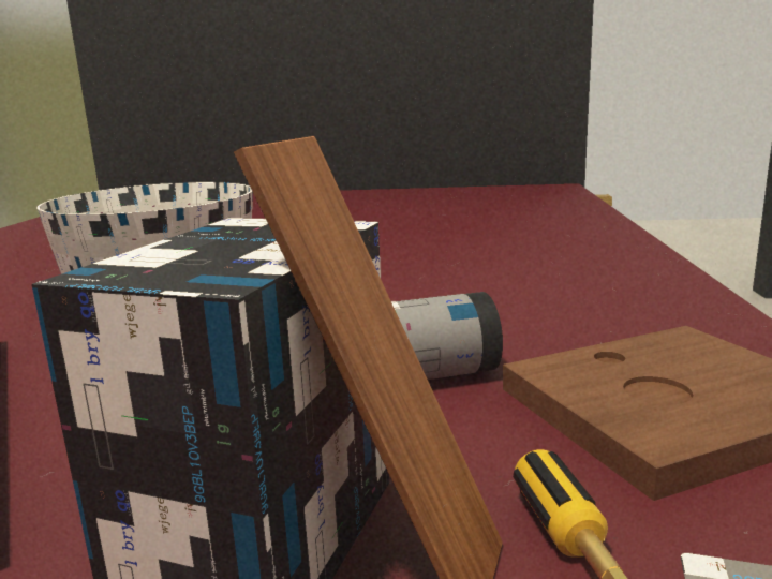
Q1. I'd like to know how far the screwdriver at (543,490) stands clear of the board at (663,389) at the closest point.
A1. 4 cm.

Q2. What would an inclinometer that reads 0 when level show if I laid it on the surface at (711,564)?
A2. 0°.

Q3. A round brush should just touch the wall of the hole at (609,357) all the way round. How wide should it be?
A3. 2 cm.

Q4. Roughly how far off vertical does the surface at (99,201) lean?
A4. 7°.

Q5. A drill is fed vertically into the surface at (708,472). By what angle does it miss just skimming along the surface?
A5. 0°.

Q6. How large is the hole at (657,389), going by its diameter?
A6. 4 cm.

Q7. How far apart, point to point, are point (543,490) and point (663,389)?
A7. 15 cm.

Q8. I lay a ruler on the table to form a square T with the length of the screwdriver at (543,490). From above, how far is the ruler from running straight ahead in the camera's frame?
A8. 80°.

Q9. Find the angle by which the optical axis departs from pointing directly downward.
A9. 73°.

